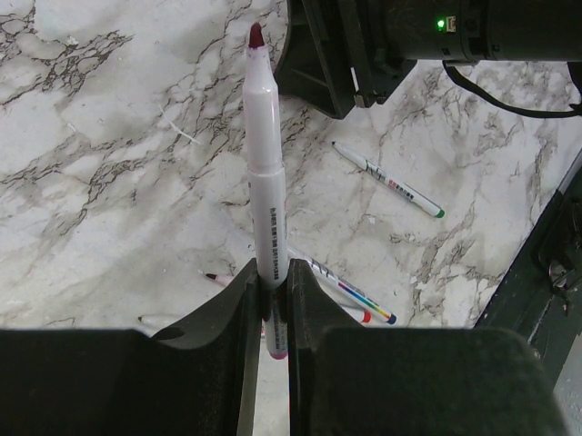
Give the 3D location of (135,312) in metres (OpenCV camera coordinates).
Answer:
(-0.101, 0.057, 0.225)

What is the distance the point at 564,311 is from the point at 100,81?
505 mm

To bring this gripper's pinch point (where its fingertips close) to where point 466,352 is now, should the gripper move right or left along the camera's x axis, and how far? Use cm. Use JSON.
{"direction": "right", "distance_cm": 2.3}

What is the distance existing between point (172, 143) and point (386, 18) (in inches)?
6.21

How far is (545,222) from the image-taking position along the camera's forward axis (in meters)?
0.413

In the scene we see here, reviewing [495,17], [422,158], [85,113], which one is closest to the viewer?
[495,17]

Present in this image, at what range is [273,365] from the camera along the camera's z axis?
257 millimetres

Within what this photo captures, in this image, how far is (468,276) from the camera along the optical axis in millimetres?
351

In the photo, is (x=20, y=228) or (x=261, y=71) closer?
(x=261, y=71)

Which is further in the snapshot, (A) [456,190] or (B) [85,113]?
(A) [456,190]

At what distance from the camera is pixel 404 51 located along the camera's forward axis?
18.4 centimetres

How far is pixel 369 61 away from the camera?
19.0 centimetres

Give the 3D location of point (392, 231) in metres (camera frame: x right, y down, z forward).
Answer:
(0.088, 0.008, 0.319)

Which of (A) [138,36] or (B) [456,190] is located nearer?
(A) [138,36]

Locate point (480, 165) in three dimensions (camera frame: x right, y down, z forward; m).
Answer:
(0.200, -0.061, 0.381)

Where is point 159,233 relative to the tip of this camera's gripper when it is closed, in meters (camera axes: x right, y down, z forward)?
(-0.083, -0.011, 0.089)

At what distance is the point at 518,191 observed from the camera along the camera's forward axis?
40.3 cm

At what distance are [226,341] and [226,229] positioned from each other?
19.3 cm

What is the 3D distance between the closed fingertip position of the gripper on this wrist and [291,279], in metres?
0.032

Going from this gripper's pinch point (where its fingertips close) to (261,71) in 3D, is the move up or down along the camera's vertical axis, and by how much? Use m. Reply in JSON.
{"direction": "up", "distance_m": 0.051}

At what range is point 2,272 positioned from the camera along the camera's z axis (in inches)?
7.88

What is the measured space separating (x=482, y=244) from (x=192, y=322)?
1.171 ft

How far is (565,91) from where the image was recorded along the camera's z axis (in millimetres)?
473

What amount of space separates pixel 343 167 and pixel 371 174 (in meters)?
0.028

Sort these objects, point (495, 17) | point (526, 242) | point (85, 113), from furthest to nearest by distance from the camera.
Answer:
point (526, 242) > point (85, 113) > point (495, 17)

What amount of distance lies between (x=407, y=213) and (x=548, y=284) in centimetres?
20.9

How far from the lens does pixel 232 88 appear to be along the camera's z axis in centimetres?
27.5
